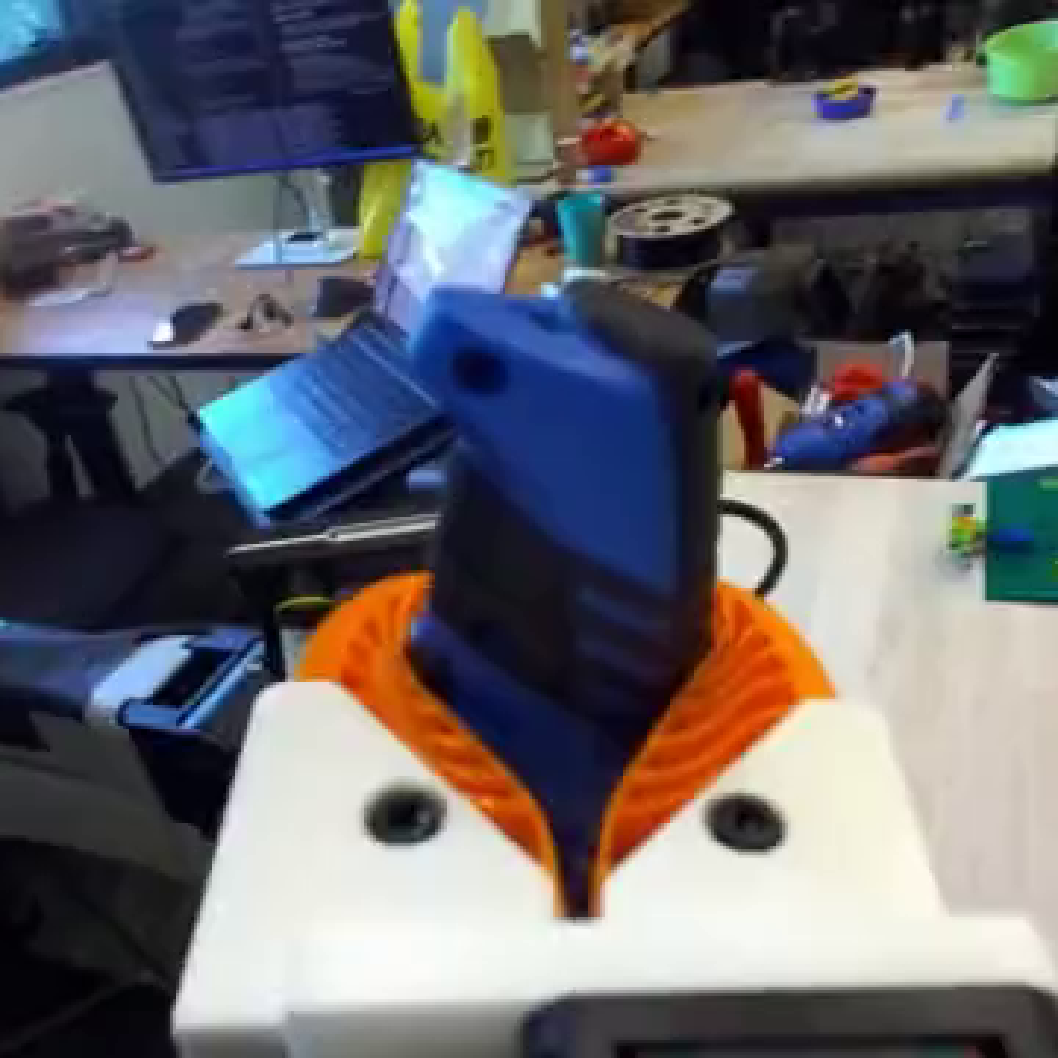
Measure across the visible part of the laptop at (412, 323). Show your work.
Physical size ≈ 42.3 cm
Edge pixels: (250, 508), (524, 197)
Apparent size = sqrt((524 - 250)^2 + (508 - 197)^2) = 414 px
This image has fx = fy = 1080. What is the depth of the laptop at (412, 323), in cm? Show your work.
Distance from the camera = focal length * physical size / apparent size = 1080 * 42.3 / 414 = 110.3 cm
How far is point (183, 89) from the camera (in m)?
2.015
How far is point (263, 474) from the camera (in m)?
1.110
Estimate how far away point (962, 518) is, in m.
0.797
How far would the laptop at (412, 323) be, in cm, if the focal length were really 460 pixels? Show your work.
Distance from the camera = focal length * physical size / apparent size = 460 * 42.3 / 414 = 47.0 cm
